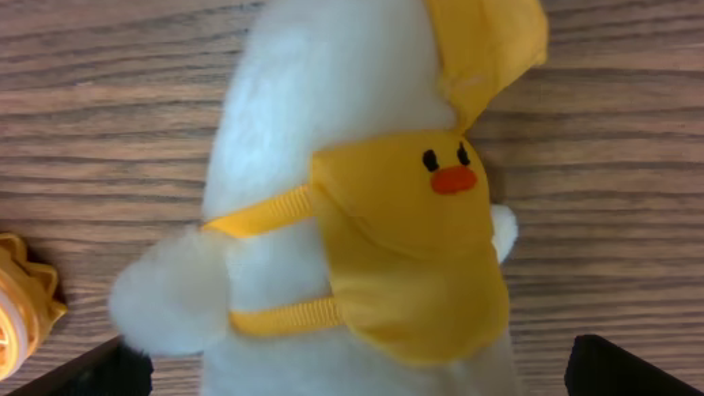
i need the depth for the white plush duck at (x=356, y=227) 2.8in
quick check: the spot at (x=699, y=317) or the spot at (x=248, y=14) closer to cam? the spot at (x=248, y=14)
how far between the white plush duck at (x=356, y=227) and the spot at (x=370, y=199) 0.2in
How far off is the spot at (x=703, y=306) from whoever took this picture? 5.8in
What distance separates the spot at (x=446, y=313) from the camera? 3.0in
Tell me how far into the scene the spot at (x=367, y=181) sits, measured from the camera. 2.8in
